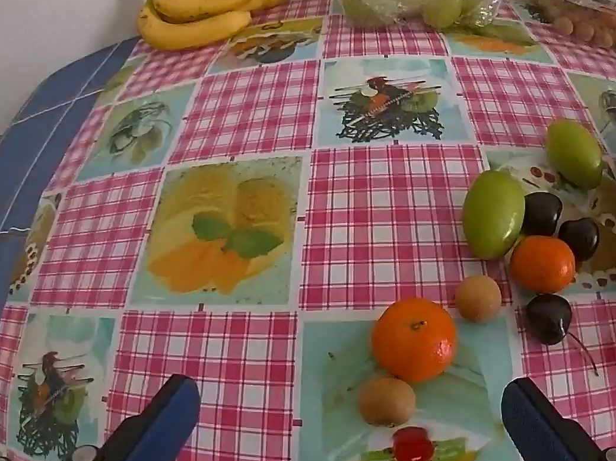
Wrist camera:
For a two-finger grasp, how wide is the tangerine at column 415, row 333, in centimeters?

3.9

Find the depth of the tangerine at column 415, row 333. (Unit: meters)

0.159

